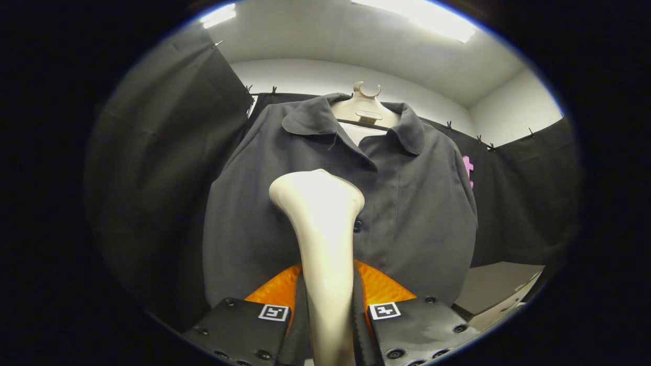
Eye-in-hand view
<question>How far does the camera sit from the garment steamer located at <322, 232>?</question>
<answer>Roughly 0.119 m.</answer>
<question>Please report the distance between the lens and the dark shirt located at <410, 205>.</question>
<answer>I'd estimate 0.227 m.</answer>
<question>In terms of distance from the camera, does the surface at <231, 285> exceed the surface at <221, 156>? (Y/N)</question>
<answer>N.</answer>
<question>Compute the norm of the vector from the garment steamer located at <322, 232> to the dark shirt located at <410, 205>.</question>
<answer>approx 0.167 m</answer>
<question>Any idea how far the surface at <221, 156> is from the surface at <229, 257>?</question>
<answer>My estimate is 0.803 m.</answer>
